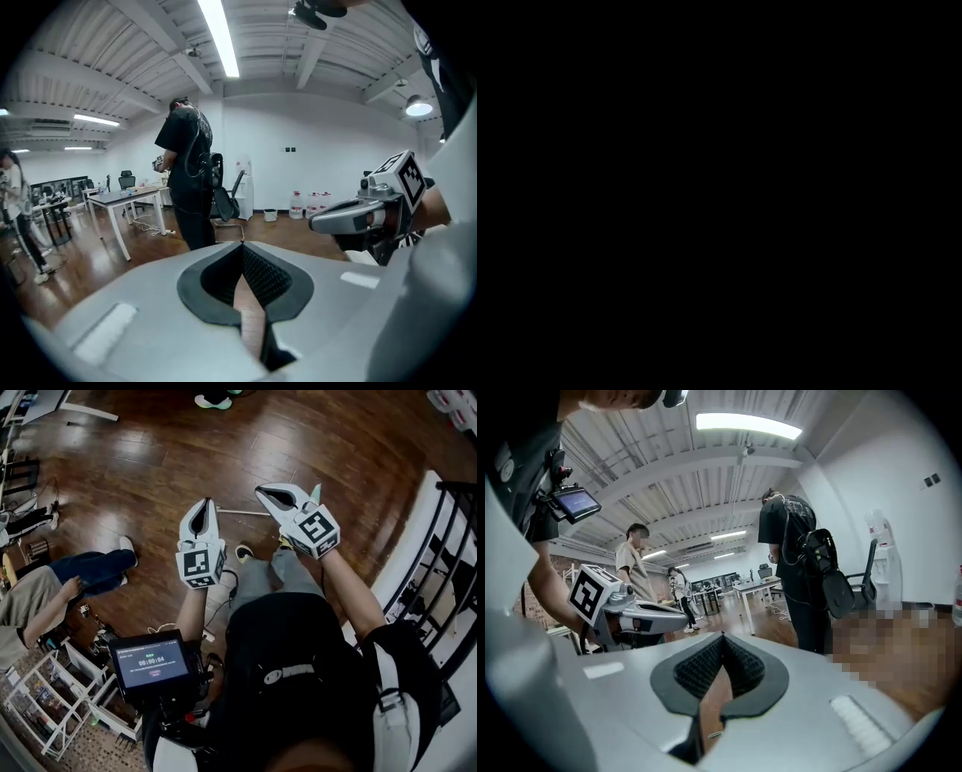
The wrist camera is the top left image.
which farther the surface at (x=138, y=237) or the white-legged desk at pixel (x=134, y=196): the surface at (x=138, y=237)
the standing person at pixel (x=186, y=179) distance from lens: 0.65m
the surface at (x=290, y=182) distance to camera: 2.02m
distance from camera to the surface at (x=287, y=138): 1.88m
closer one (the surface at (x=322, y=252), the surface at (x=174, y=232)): the surface at (x=322, y=252)
